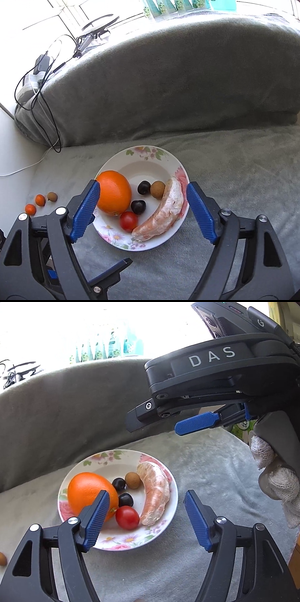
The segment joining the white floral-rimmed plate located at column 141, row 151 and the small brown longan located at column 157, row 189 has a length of 7.8 centimetres.
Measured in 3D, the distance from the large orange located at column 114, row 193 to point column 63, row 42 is 91.1 centimetres.
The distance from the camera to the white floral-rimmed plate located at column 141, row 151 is 25.8 centimetres.
